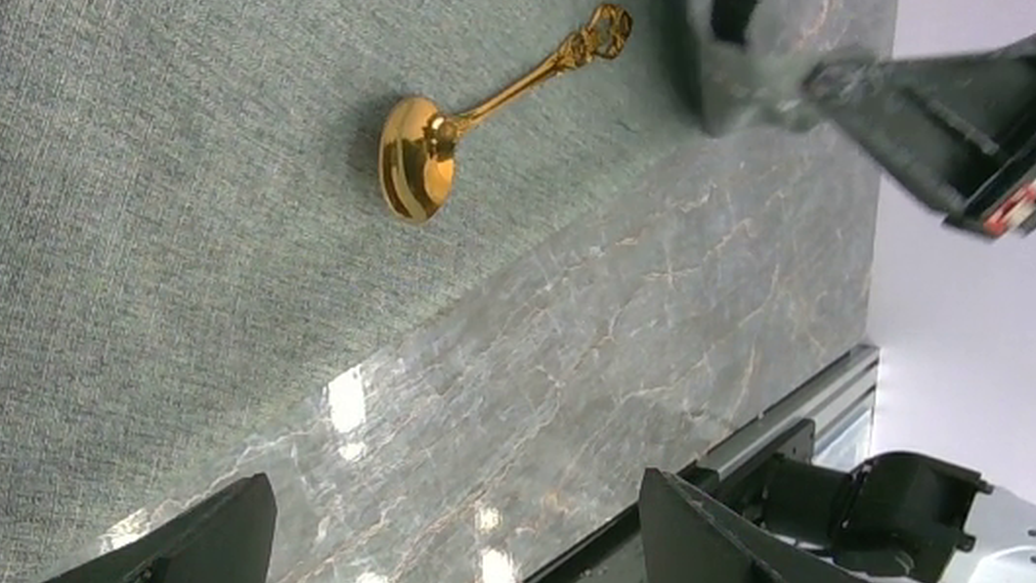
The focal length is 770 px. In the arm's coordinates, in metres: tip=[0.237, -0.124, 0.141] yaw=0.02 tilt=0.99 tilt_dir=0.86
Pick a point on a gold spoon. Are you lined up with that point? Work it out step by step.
Gold spoon: pixel (423, 135)
Spot straight below the gripper: (156, 396)
Error right in the picture ≈ 0.096 m
Error up in the picture ≈ 0.085 m
Picture right, in the arm's axes = (cos(yaw), sin(yaw)) = (cos(0.02), sin(0.02)) = (1.000, 0.020)
Picture up, in the arm's axes = (-sin(yaw), cos(yaw)) = (-0.020, 1.000)
Move = error right × picture right + error up × picture up = 0.096 × (1.000, 0.020) + 0.085 × (-0.020, 1.000) = (0.094, 0.087) m
Target = tip + move = (0.237, -0.124) + (0.094, 0.087) = (0.331, -0.037) m
Length of the move = √(0.094² + 0.087²) = 0.128 m
Lined up (within 0.02 m)? 0.128 ≥ 0.02, so no
